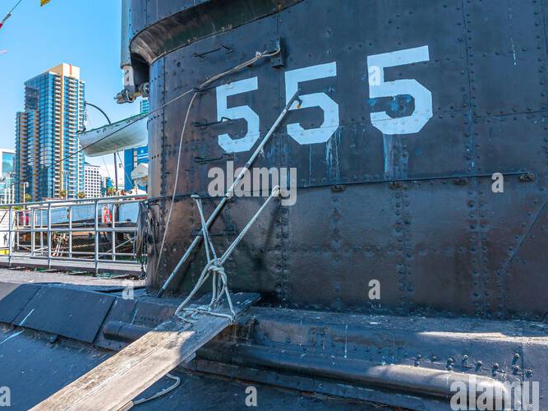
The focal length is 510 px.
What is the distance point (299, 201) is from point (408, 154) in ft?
3.14

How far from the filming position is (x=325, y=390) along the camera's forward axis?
373 centimetres

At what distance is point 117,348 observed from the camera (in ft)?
17.3

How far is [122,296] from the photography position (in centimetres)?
575

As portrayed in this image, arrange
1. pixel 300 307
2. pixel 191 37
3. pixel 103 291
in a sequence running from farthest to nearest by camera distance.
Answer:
pixel 103 291 → pixel 191 37 → pixel 300 307

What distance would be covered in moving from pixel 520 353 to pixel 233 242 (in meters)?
2.37

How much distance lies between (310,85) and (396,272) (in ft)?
5.60

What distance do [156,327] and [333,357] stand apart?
1569 millimetres

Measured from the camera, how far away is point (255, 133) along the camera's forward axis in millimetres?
4567

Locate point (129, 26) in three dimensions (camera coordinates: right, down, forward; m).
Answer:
(-1.69, -2.07, 5.93)

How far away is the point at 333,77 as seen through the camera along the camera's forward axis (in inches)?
169

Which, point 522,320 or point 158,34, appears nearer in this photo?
point 522,320

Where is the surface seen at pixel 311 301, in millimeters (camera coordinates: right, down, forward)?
(310, 803, 4255)

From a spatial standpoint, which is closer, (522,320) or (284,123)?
(522,320)

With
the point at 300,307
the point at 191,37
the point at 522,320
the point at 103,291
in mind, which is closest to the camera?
the point at 522,320

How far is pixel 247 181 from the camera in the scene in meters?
4.57

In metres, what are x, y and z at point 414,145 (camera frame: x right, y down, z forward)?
(1.05, -0.45, 3.92)

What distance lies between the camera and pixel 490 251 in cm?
366

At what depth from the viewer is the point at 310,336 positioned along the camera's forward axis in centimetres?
389

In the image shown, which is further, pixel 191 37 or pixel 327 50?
pixel 191 37

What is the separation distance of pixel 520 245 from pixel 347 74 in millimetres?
1853

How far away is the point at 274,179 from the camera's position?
442 cm

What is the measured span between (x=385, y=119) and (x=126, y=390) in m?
2.73
